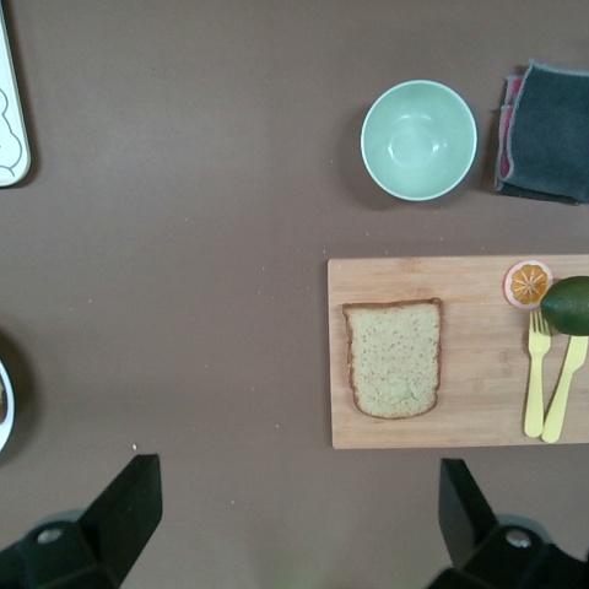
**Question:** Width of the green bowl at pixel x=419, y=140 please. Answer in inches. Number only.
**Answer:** 4.7

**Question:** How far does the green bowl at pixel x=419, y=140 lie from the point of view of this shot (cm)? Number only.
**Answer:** 52.6

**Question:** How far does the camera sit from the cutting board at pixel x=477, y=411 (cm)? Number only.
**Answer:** 58.5

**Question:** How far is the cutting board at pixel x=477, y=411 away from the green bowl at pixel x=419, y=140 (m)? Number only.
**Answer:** 0.331

